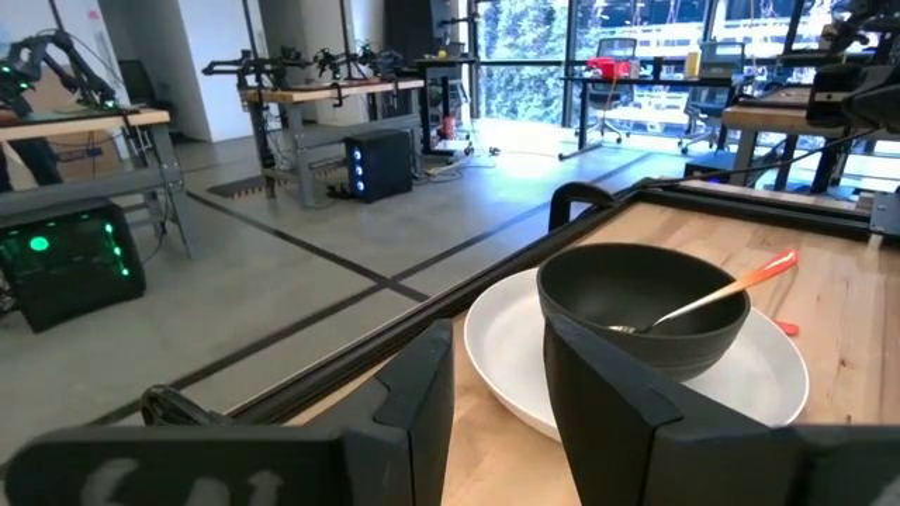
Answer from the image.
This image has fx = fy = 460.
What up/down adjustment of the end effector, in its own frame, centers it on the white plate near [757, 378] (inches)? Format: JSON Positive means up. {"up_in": -5.7}
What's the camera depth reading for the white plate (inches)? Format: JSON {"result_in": 13.3}
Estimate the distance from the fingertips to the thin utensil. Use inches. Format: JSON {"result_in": 11.2}
